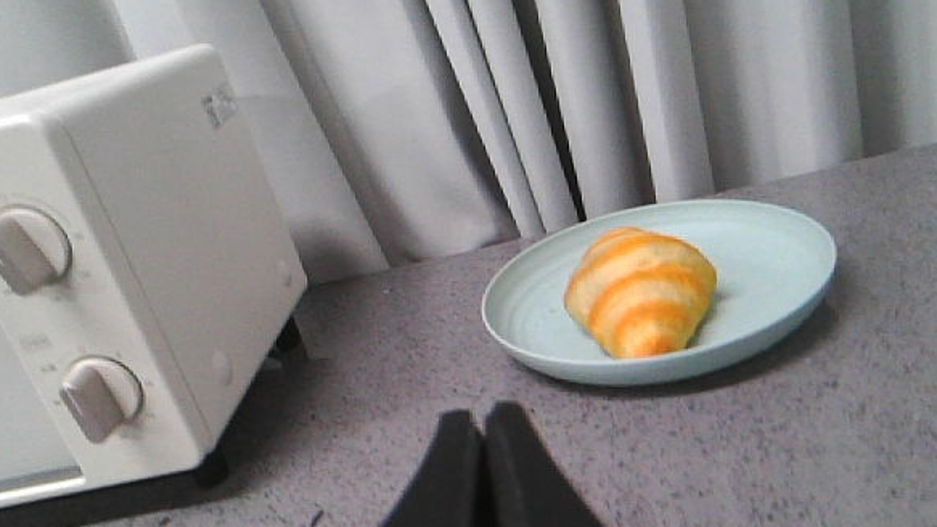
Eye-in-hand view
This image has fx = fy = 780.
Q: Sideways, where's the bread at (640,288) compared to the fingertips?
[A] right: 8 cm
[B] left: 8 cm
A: [A]
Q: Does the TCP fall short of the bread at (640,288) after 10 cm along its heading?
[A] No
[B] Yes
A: [B]
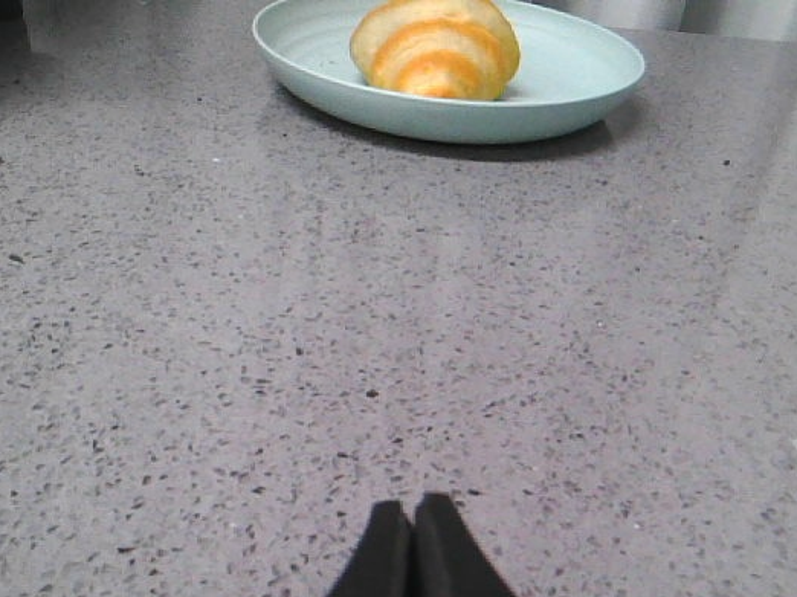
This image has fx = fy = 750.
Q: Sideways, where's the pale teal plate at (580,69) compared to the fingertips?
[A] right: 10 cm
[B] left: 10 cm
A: [A]
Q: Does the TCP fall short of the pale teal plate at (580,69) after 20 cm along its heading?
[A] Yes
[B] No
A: [A]
